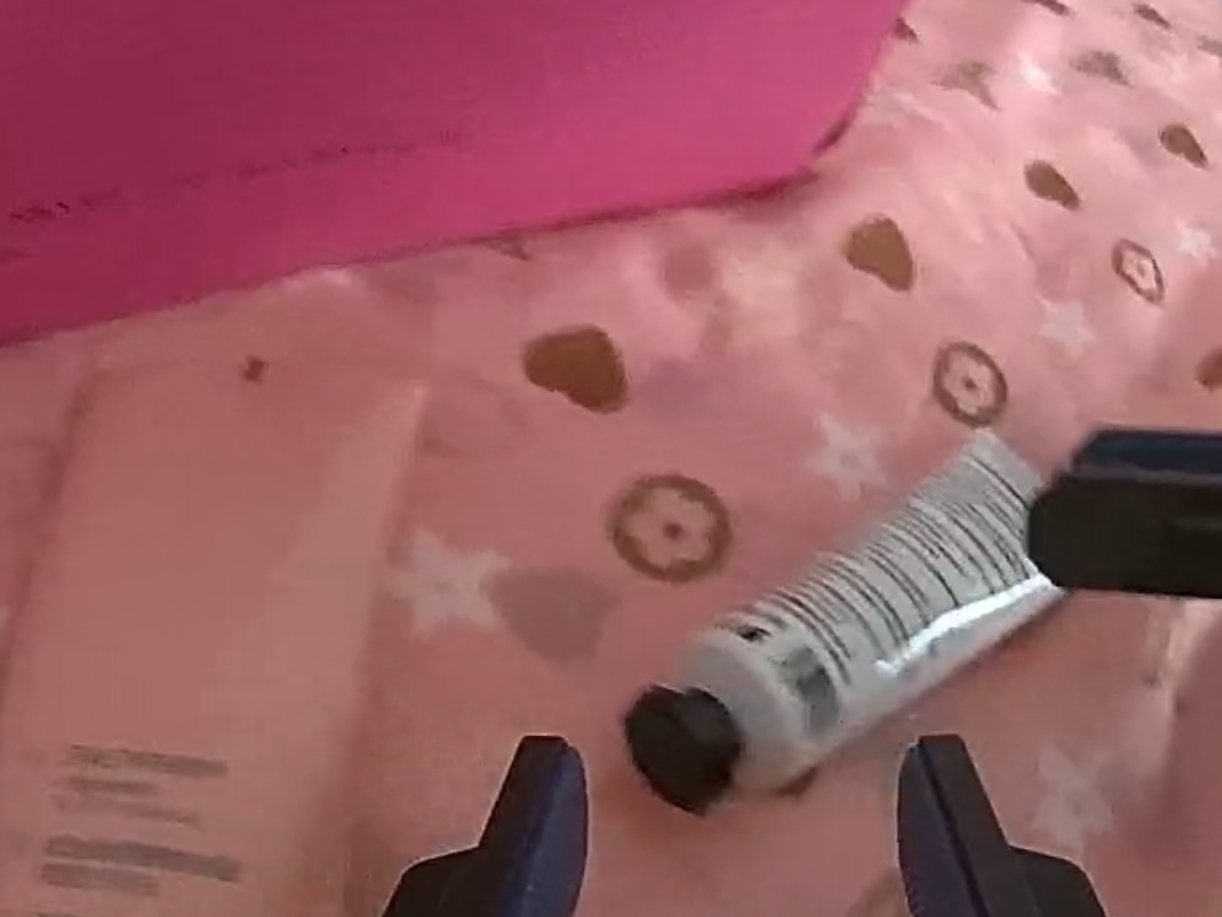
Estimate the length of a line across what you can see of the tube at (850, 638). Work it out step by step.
Physical size ≈ 2.4 cm
Edges: (804, 574), (902, 710)
Apparent size = √((902 - 804)² + (710 - 574)²) = 168 px
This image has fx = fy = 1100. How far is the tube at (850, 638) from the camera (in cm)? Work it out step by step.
Depth = focal length × physical size / apparent size = 1100 × 2.4 / 168 = 15.7 cm
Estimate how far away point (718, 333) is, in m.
0.212
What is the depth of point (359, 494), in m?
0.161
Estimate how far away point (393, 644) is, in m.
0.155
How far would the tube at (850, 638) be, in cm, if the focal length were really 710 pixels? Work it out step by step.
Depth = focal length × physical size / apparent size = 710 × 2.4 / 168 = 10.1 cm
